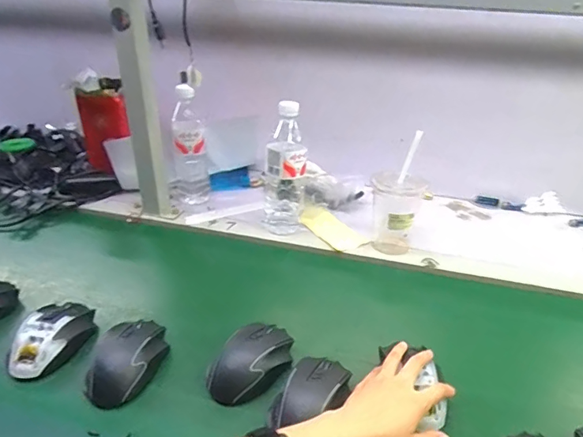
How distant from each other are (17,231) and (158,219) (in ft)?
0.791

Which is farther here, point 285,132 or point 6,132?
point 6,132

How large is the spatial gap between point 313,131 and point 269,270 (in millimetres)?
393

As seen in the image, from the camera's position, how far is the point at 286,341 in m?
0.566

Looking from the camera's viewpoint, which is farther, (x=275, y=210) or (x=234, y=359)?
(x=275, y=210)

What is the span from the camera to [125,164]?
90.2 centimetres

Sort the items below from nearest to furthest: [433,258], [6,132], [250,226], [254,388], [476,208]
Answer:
[254,388], [433,258], [250,226], [476,208], [6,132]

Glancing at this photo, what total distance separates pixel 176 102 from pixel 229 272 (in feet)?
1.018

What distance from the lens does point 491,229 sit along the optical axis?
2.819 feet

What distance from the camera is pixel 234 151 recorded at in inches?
39.03

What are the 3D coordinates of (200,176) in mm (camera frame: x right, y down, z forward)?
(-178, -82, 905)

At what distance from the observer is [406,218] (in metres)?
0.728

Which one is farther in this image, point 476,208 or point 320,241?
point 476,208

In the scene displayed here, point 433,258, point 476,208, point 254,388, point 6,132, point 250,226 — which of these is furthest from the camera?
point 6,132

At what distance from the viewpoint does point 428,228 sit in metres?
0.839

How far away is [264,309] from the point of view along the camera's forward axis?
0.738m

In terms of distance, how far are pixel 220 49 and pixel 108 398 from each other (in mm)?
574

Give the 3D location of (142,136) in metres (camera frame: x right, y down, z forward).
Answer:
(-0.261, -0.144, 0.817)

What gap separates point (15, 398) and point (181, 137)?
0.485 metres

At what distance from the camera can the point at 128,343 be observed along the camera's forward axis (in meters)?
0.535

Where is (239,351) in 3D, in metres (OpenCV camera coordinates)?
(-0.059, 0.152, 0.524)

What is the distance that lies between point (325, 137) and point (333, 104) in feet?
0.269

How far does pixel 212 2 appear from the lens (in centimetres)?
68.4
